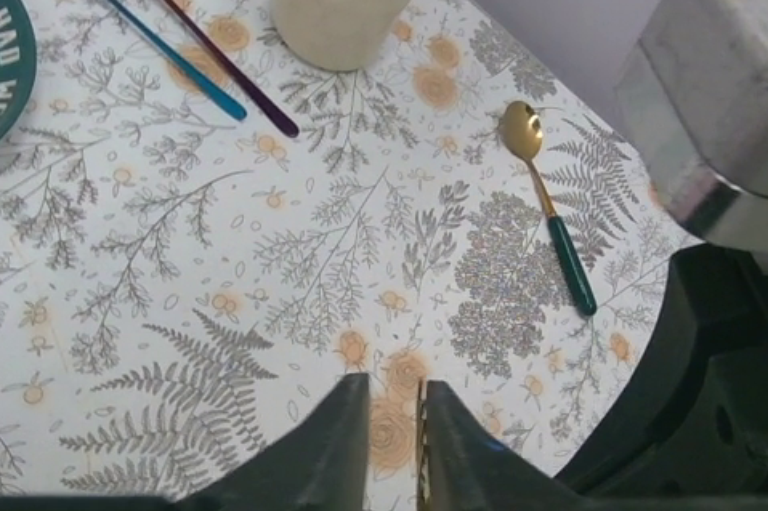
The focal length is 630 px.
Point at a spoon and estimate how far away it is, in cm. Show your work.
Location: (521, 133)
Edge pixels: (513, 103), (576, 307)
Apparent span = sqrt((576 - 513)**2 + (307 - 103)**2) = 214 px
True span ~ 17.1 cm
Depth = focal length * true span / apparent span = 630 * 17.1 / 214 = 50.3 cm
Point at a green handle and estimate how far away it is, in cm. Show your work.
Location: (571, 266)
Edge pixels: (553, 216), (589, 314)
Apparent span = sqrt((589 - 553)**2 + (314 - 216)**2) = 104 px
True span ~ 8.2 cm
Depth = focal length * true span / apparent span = 630 * 8.2 / 104 = 49.7 cm
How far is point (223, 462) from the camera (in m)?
0.335
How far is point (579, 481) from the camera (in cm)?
17.7
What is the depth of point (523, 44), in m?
0.590
